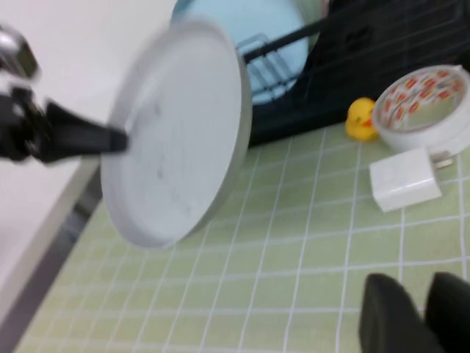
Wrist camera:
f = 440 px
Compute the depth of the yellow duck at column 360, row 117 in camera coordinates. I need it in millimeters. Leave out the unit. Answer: 457
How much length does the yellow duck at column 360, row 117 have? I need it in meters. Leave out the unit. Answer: 0.044
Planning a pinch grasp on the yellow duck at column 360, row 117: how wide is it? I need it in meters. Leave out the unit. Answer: 0.027
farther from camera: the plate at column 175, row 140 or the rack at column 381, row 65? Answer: rack
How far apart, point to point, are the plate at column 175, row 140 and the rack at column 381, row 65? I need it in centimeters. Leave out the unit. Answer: 25.2
